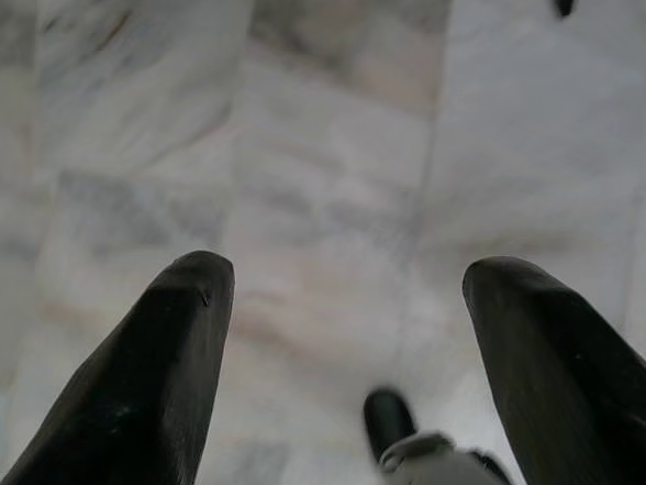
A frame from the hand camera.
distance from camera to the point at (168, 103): 73cm
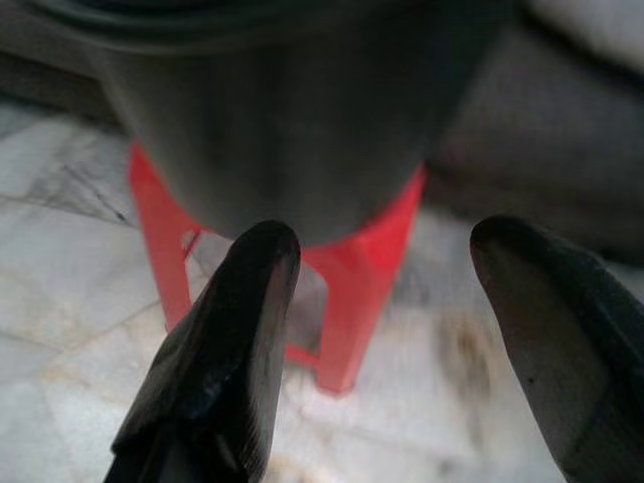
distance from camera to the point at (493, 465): 66cm
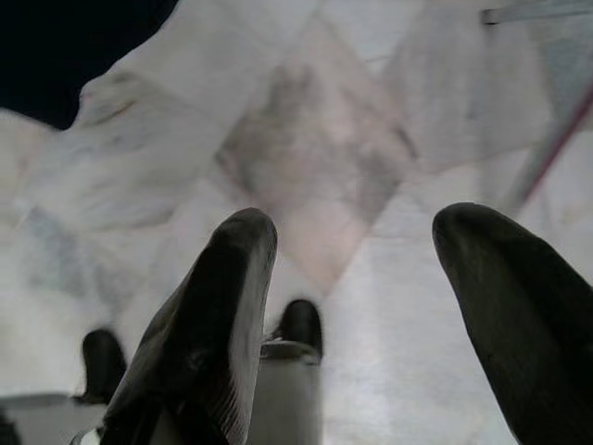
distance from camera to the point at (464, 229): 9cm
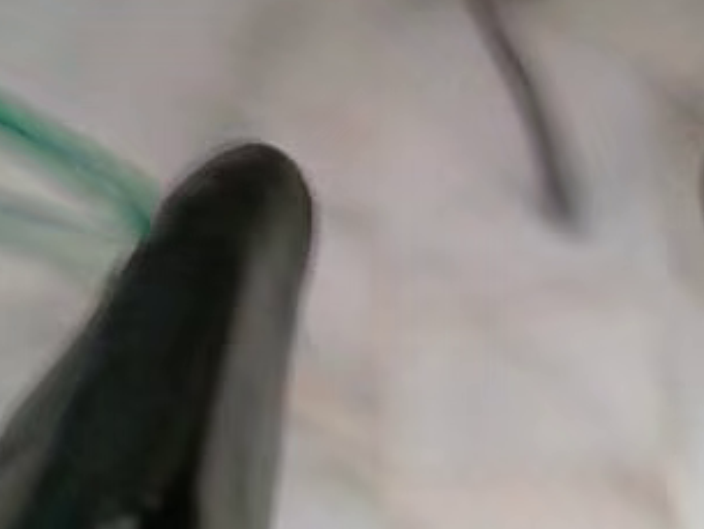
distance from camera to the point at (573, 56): 96cm
